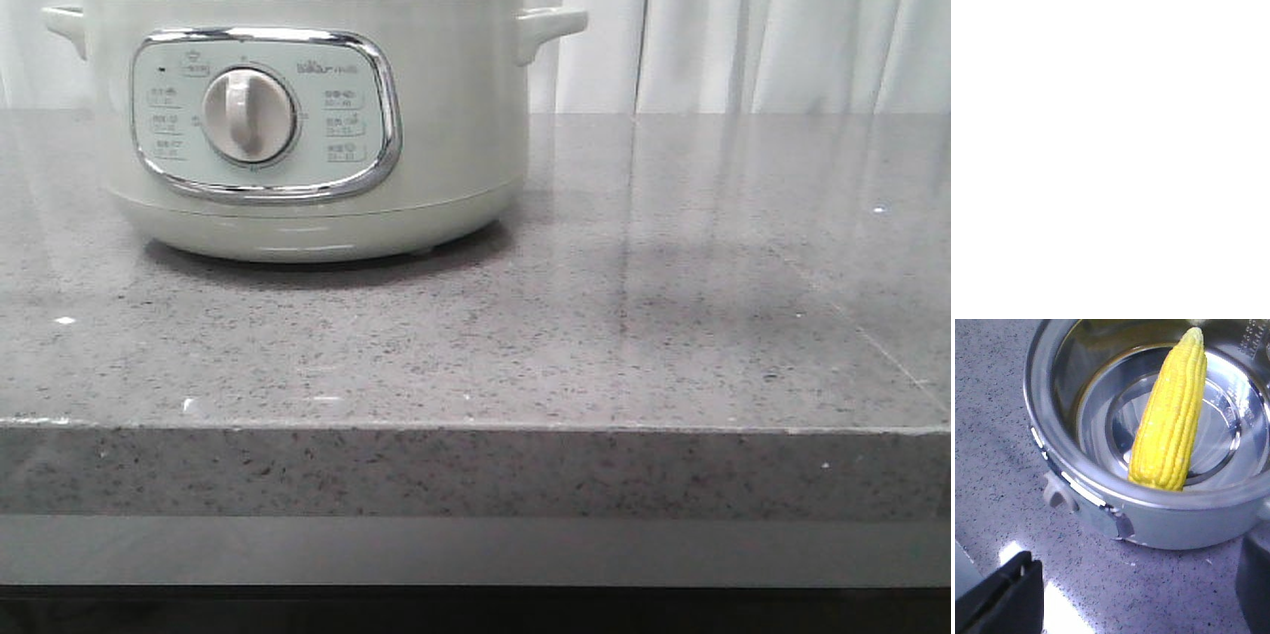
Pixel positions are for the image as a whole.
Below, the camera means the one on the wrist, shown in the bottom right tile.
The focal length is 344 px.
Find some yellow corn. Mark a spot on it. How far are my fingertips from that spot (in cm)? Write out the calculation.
Where the fingertips would meet: at (1140, 573), depth ≈ 11.7 cm
Yellow corn: at (1172, 413), depth ≈ 29.5 cm
Ahead = object depth − fingertip depth = 29.5 − 11.7 = 17.8 cm
Right of the fingertips ≈ 3.2 cm
Down from the fingertips ≈ -8.8 cm
Total distance = √(ahead² + right² + down²) = √(17.8² + 3.2² + (-8.8)²) = 20.1 cm
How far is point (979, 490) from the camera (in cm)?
37.2
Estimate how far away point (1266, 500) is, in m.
0.231
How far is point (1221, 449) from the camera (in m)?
0.338
